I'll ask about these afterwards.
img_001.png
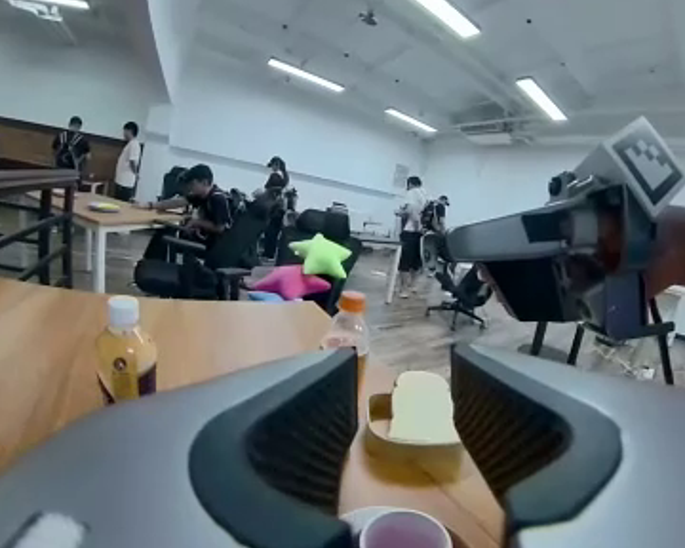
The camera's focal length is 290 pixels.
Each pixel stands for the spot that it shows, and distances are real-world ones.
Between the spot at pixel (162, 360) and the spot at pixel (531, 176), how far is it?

Roughly 5.82 m

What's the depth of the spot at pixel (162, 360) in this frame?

Roughly 0.55 m

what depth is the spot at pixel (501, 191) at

Roughly 4.91 m

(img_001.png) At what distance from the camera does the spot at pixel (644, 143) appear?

Roughly 0.12 m

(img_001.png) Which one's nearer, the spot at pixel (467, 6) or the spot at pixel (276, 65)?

The spot at pixel (467, 6)

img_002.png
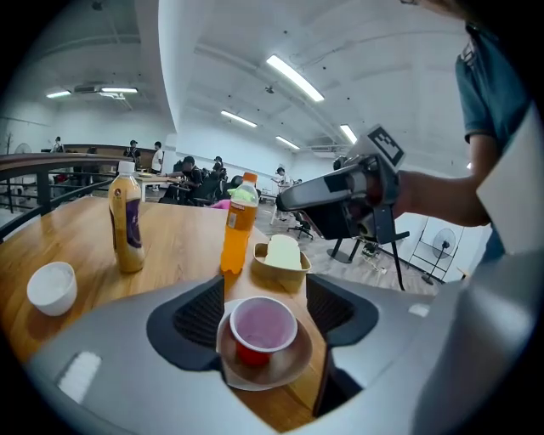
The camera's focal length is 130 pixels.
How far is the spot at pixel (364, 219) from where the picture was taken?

Roughly 0.14 m

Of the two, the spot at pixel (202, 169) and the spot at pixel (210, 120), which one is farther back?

The spot at pixel (210, 120)

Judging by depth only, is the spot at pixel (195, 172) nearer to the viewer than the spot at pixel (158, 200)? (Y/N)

Y

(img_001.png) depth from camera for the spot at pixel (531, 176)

Roughly 4.40 m

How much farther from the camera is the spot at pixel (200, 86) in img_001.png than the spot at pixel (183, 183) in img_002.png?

2.25 m

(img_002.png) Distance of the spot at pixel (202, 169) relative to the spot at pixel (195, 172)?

Roughly 0.28 m

